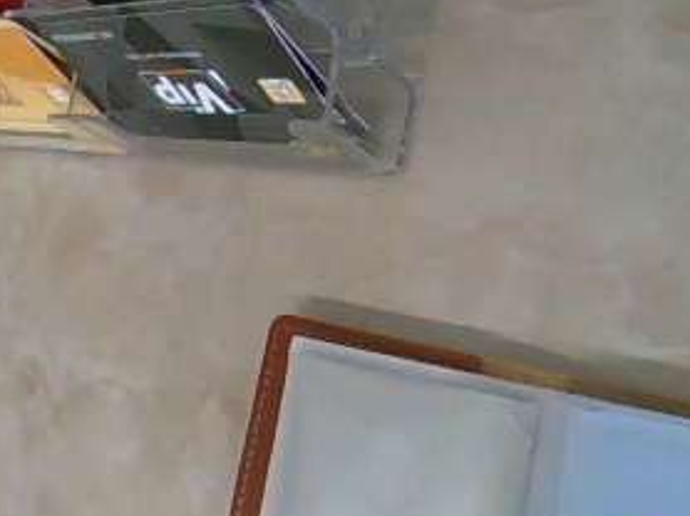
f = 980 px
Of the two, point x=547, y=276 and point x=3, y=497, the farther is point x=3, y=497.
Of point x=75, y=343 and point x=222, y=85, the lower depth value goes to point x=222, y=85.
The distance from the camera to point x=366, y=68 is 0.25 metres.
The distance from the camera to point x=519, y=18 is 0.23 metres.
